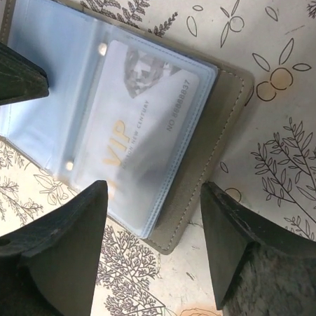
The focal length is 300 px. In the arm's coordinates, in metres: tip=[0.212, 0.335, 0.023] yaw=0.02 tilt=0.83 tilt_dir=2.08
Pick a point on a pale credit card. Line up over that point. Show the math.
Pale credit card: at (143, 129)
Spot straight below the gripper: (164, 182)
Offset right in the picture ≈ -0.011 m
Offset up in the picture ≈ 0.027 m
Picture right, in the arm's axes = (cos(yaw), sin(yaw)) = (cos(0.02), sin(0.02)) = (1.000, 0.020)
Picture up, in the arm's axes = (-sin(yaw), cos(yaw)) = (-0.020, 1.000)
Move = offset right × picture right + offset up × picture up = -0.011 × (1.000, 0.020) + 0.027 × (-0.020, 1.000) = (-0.012, 0.027) m
Target = tip + move = (0.212, 0.335) + (-0.012, 0.027) = (0.200, 0.362) m
Distance to move = √((-0.012)² + 0.027²) = 0.030 m
Lined up before moving (within 0.02 m)? 0.030 ≥ 0.02, so no
